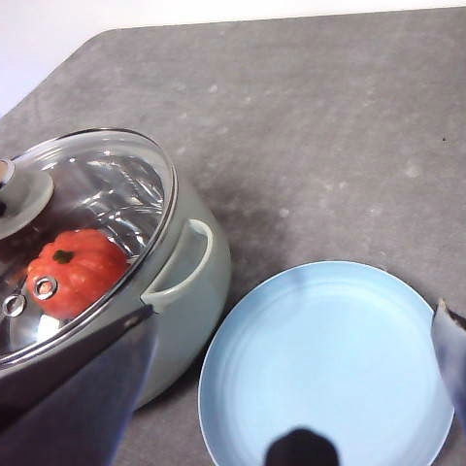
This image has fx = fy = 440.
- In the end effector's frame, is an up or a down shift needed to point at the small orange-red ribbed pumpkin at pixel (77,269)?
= down
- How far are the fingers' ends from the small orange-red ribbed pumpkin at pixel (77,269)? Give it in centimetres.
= 28.6
